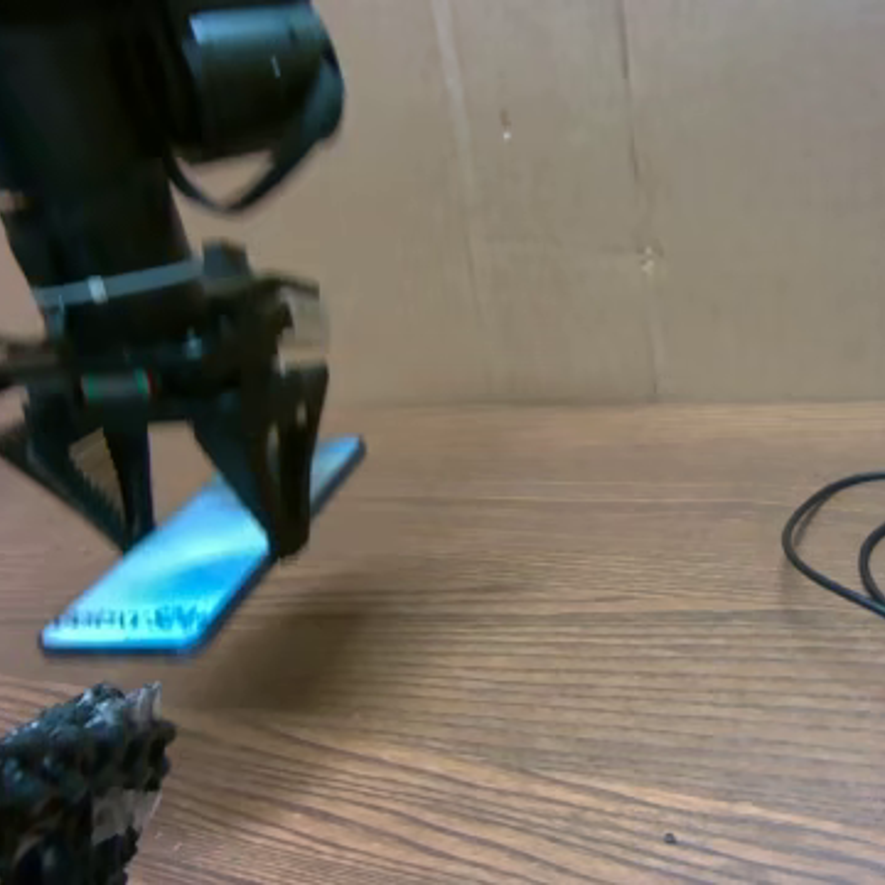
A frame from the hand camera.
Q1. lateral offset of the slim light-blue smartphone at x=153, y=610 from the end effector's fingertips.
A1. 15.1 centimeters to the left

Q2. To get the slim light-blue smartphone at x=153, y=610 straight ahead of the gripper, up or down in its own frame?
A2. down

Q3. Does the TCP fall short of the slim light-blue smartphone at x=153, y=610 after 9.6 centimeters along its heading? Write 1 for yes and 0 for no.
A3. 1

